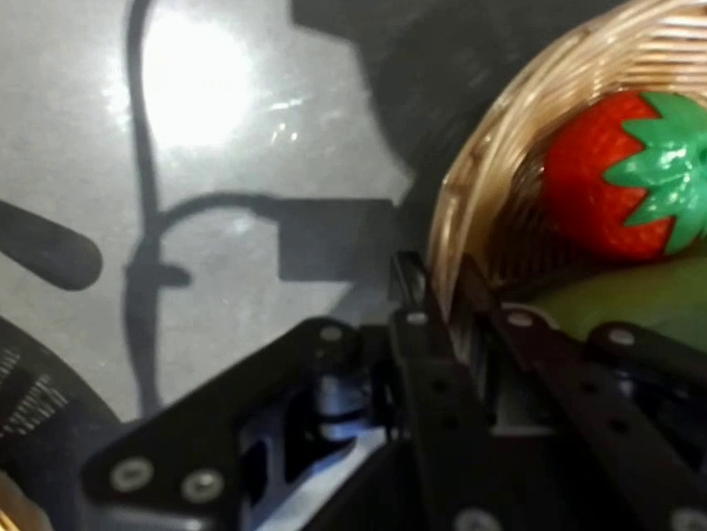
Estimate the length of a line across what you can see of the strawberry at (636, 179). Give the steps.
True size ≈ 4.7 cm
Edges: (634, 261), (640, 93)
Size in the image = sqrt((640 - 634)^2 + (261 - 93)^2) = 168 px
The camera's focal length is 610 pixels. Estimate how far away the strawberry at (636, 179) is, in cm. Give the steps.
Depth = focal length * true size / size in the image = 610 * 4.7 / 168 = 17.1 cm
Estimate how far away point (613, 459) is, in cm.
8.2
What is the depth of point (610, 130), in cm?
16.8
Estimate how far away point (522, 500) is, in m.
0.077
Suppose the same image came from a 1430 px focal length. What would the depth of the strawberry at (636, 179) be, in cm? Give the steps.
Depth = focal length * true size / size in the image = 1430 * 4.7 / 168 = 40.0 cm
